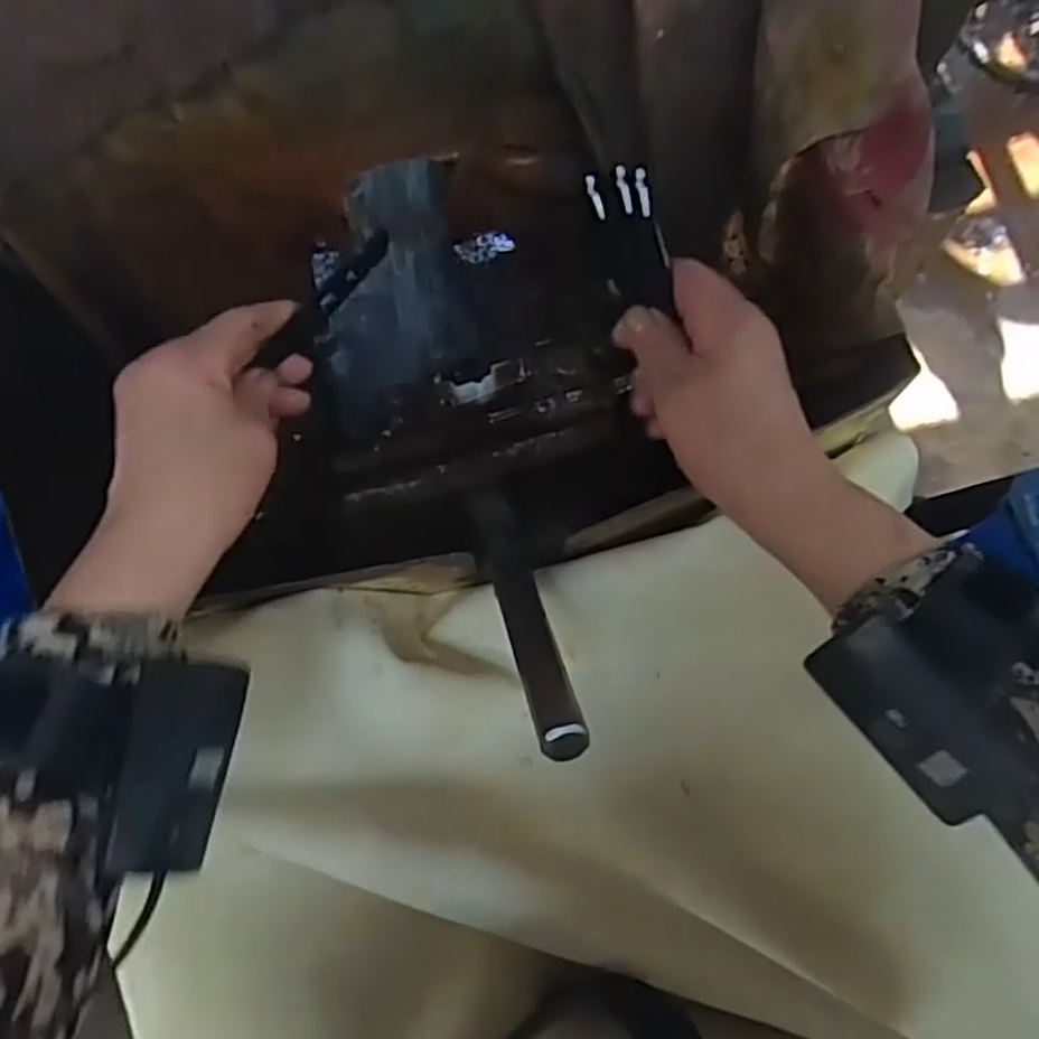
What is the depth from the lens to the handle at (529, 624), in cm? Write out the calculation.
Edge pixels: (481, 491), (572, 760)
Physical span parallel to the image plane ~ 13.1 cm
Span in pixels = sqrt((572 - 481)**2 + (760 - 491)**2) = 284 px
Focal length ~ 820 px
Depth = focal length * physical span / span in pixels = 820 * 13.1 / 284 = 37.8 cm
